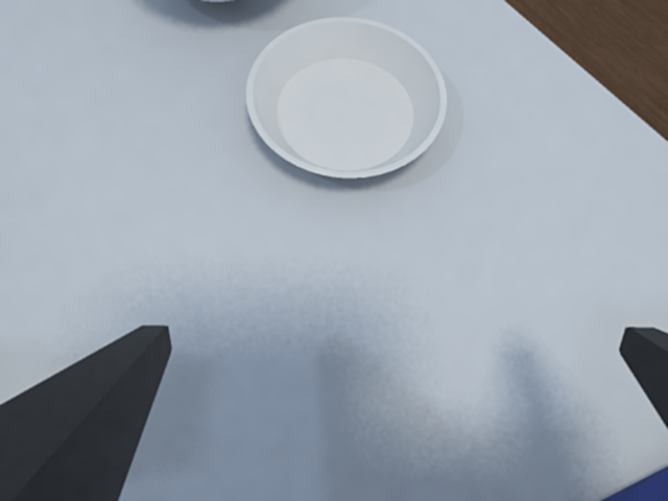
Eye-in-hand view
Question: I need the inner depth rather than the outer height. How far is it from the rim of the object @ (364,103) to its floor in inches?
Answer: About 0.4 inches

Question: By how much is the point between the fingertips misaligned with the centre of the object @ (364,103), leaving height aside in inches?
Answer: About 3.3 inches

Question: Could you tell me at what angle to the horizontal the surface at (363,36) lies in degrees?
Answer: About 57°

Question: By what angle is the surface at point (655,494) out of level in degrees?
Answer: About 0°

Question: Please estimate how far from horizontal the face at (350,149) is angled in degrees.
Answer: About 0°

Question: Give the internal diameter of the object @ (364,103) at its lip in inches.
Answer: About 2.3 inches

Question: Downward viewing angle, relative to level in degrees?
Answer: About 67°

